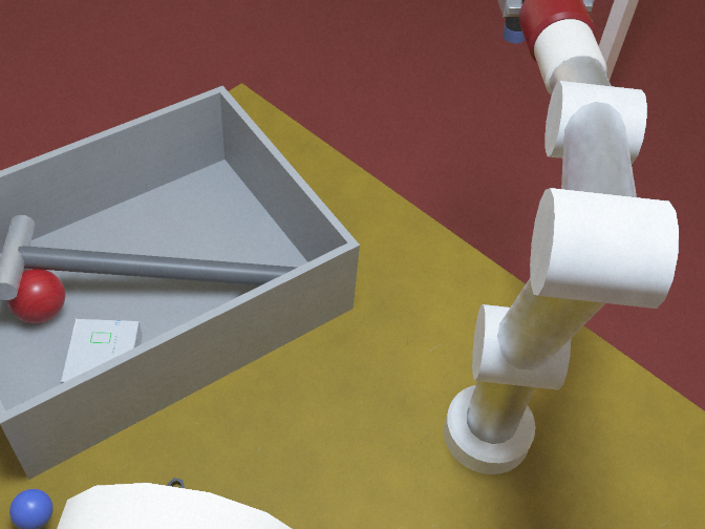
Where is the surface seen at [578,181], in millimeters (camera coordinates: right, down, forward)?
(163, -60, 647)

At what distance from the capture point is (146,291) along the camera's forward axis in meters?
1.068

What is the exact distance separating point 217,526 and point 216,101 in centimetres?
86.0

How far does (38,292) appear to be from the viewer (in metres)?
0.989

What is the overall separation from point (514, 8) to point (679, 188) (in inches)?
54.87

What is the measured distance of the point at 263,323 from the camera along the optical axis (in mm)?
977

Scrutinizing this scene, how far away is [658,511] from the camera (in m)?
0.938

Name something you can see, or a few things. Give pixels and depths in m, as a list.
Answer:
- hammer [113, 263]: 1.014 m
- ball [30, 509]: 0.862 m

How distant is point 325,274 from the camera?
0.981 meters

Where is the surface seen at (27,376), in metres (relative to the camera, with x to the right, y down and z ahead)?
(-0.355, 0.122, 0.989)

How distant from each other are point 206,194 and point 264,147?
14.0cm

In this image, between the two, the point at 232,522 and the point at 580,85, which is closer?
the point at 232,522

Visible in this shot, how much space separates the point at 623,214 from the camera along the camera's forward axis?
1.853 feet

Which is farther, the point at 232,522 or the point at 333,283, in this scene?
the point at 333,283

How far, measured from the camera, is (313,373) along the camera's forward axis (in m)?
1.017

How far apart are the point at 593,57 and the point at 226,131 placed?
1.589 ft

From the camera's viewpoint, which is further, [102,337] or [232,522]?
[102,337]

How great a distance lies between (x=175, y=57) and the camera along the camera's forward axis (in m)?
2.407
